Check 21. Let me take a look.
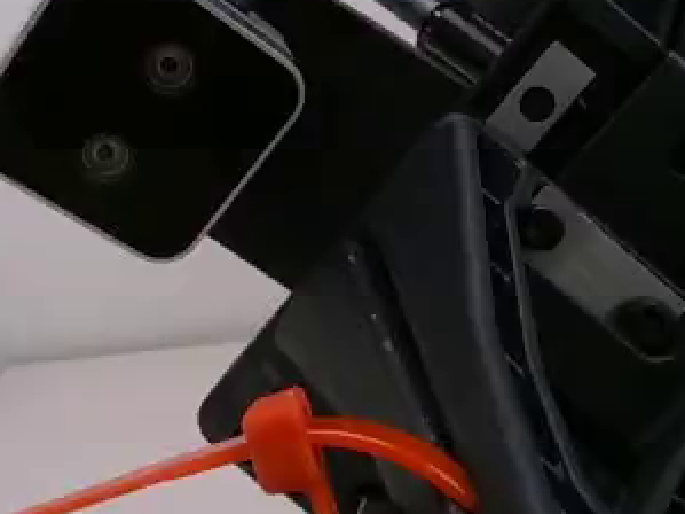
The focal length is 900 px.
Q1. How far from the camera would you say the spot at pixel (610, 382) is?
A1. The spot at pixel (610, 382) sits about 12.9 cm away.

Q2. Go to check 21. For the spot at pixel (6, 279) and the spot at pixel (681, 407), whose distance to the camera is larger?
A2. The spot at pixel (6, 279) sits farther back.

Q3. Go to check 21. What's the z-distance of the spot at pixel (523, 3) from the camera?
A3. Looks like 21.0 cm.

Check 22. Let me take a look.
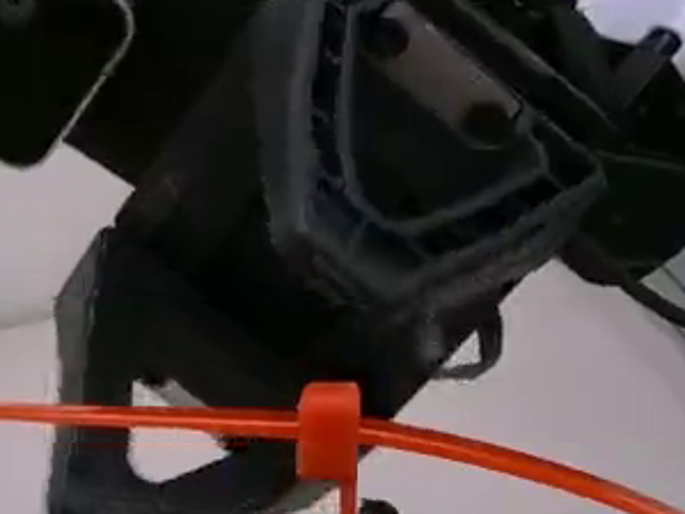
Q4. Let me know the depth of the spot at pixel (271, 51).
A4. The spot at pixel (271, 51) sits about 13.8 cm away.

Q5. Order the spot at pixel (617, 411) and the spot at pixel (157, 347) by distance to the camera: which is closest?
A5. The spot at pixel (157, 347), I think.

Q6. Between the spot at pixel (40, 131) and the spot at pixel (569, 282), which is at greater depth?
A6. the spot at pixel (569, 282)

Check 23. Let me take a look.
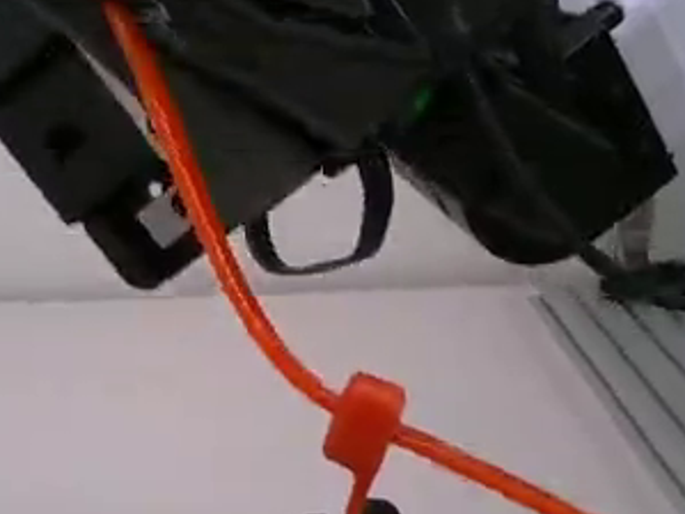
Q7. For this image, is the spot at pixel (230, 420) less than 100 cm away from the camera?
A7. yes

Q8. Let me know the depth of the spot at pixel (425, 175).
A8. Approximately 25.3 cm.

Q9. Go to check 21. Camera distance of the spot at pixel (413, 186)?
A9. 13.5 cm or so.

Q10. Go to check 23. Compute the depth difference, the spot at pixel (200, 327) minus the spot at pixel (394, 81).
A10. It's 75.0 cm farther away.

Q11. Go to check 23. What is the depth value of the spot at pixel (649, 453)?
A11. The depth is 68.0 cm.

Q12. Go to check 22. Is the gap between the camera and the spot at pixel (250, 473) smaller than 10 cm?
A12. no

